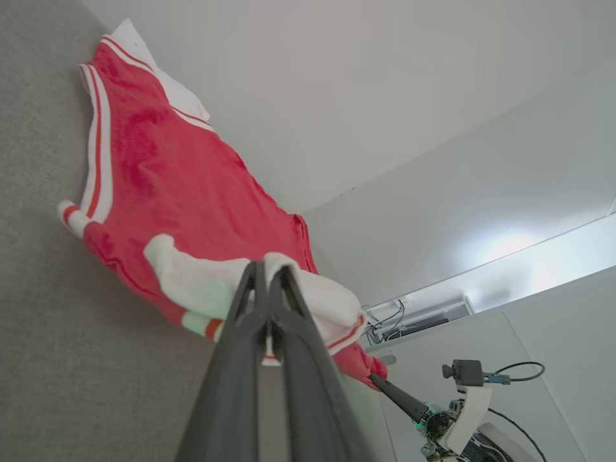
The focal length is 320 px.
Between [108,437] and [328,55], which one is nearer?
[108,437]

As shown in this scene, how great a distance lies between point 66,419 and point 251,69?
0.559 meters

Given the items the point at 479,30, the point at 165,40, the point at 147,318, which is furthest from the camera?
the point at 479,30

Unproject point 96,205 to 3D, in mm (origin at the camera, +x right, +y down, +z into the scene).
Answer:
(-127, -16, 177)

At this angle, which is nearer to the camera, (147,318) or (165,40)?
(147,318)

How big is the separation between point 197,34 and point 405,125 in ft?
1.589

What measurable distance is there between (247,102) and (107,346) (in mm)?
538

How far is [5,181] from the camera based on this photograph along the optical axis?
13.8 cm

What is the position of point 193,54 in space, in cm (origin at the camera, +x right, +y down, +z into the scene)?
(-19.0, -29.5, 49.8)

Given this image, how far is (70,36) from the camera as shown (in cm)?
21.9

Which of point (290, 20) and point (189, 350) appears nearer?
point (189, 350)

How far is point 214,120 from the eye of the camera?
608 millimetres

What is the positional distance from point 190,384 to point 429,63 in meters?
0.677

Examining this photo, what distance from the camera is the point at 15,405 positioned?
11.6 centimetres

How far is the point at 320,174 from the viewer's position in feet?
2.673

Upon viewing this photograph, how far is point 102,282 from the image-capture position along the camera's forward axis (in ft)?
0.546

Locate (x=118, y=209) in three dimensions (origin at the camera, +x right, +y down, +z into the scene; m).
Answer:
(-0.121, -0.014, 0.190)

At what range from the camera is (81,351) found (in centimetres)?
14.6

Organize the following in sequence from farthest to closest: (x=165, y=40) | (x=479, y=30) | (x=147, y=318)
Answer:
(x=479, y=30) > (x=165, y=40) > (x=147, y=318)

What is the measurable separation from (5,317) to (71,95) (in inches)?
6.12

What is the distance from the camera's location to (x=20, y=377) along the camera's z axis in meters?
0.120

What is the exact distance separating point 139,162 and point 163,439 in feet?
0.592

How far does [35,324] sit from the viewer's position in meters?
0.131
